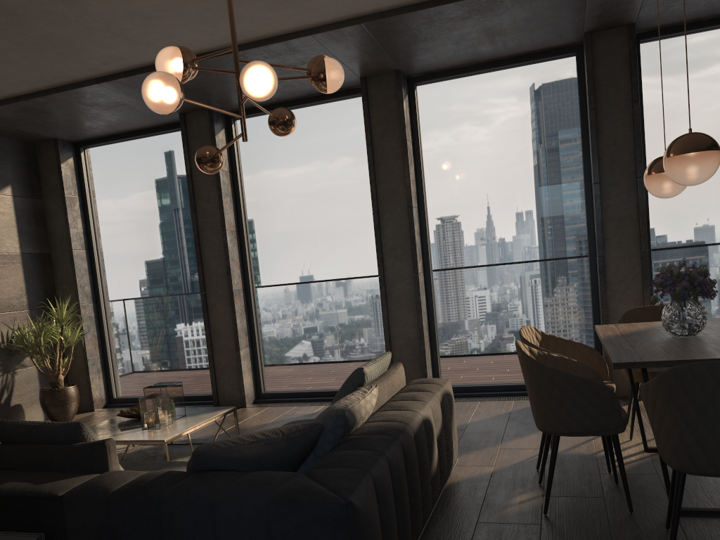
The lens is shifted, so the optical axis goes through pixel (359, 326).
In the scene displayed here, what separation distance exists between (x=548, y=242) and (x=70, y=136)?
5.09m

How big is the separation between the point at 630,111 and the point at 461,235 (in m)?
1.71

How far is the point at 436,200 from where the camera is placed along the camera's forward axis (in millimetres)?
5824

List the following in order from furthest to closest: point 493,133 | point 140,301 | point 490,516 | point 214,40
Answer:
point 140,301
point 493,133
point 214,40
point 490,516

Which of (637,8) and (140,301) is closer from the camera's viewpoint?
(637,8)

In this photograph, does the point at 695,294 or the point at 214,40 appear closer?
the point at 695,294

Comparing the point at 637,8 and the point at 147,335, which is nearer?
the point at 637,8

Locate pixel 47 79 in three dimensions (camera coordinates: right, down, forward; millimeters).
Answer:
(-2530, -2006, 5025)

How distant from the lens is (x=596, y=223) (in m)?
5.15

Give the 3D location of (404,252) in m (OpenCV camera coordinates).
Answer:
(0.41, -0.68, 5.70)

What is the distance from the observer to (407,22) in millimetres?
4459

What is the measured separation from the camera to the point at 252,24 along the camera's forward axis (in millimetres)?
4344

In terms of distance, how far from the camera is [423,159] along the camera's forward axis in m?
5.82

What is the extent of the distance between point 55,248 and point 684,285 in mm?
6310

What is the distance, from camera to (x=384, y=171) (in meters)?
5.68

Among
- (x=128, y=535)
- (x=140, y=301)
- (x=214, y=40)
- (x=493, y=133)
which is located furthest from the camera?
(x=140, y=301)

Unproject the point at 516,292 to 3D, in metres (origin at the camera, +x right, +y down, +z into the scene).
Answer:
(1.44, -0.31, 5.70)

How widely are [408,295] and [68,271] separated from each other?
3861mm

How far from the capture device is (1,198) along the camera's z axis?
20.9ft

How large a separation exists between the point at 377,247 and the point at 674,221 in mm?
2545

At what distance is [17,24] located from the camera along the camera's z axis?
400 centimetres

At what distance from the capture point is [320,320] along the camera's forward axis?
20.7ft

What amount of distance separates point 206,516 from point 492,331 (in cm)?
418
